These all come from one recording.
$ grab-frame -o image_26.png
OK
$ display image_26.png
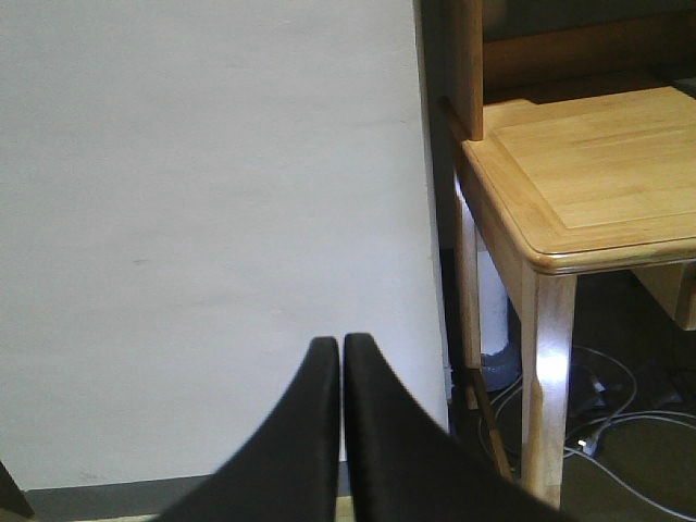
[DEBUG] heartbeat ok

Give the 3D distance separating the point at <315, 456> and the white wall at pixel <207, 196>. roughly 0.745m
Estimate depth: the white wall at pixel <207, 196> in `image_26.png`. Looks like 0.789m.
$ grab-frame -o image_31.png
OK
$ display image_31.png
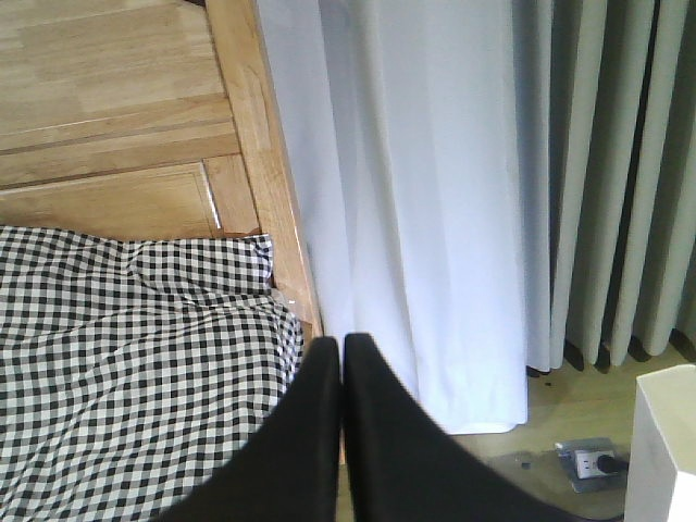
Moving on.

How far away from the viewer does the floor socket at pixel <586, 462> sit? Estimated at 1.109m.
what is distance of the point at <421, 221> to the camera Roughly 0.980m.
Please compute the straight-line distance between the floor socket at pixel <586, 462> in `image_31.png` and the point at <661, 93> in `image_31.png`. Estimated: 0.732m.
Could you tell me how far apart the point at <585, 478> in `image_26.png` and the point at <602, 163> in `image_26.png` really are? I get 0.789m.
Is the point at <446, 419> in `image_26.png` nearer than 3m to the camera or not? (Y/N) Y
